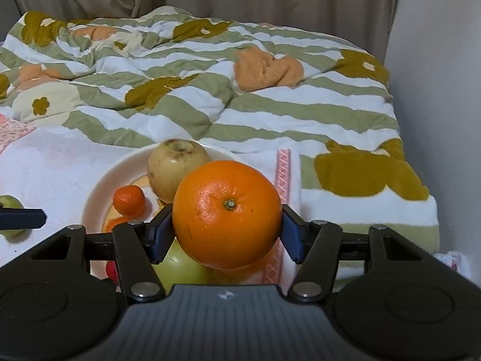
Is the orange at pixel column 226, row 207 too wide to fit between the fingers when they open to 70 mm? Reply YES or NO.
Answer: NO.
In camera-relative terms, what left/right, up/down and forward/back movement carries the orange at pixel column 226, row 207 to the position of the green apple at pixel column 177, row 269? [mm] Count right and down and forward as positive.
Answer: [-38, 71, 85]
